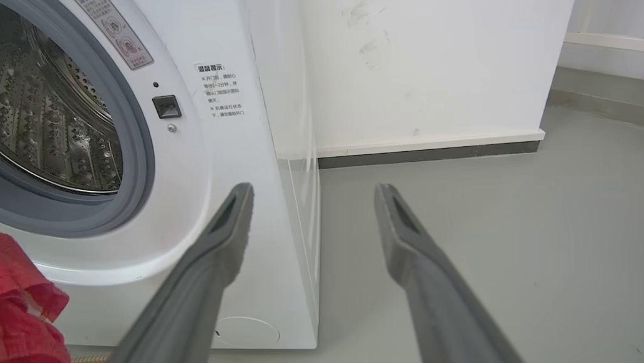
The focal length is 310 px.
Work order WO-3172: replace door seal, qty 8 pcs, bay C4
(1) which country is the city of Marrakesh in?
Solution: Marrakesh is in Morocco.
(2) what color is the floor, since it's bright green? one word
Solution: Grey
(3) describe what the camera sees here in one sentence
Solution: A gripper's two fingers point toward a grey floor beside a white front-loading washing machine with its drum visible, with red fabric at the lower left and a white wall behind.
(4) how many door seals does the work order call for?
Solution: The work order calls for 8 pcs.
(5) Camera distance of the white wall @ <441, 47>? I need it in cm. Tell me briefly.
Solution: Maybe 80.6 cm.
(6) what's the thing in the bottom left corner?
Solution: Red fabric
